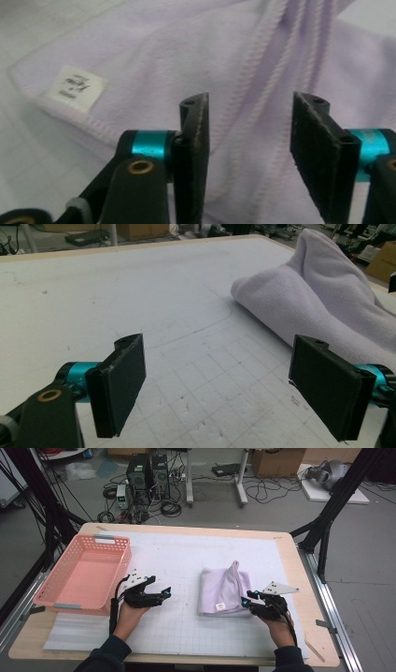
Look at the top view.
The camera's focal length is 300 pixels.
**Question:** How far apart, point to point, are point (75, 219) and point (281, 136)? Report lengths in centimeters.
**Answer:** Around 11.8 centimeters.

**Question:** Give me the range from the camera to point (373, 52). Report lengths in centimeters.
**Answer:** Around 19.6 centimeters.

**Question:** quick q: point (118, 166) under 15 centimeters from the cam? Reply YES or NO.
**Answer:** YES.

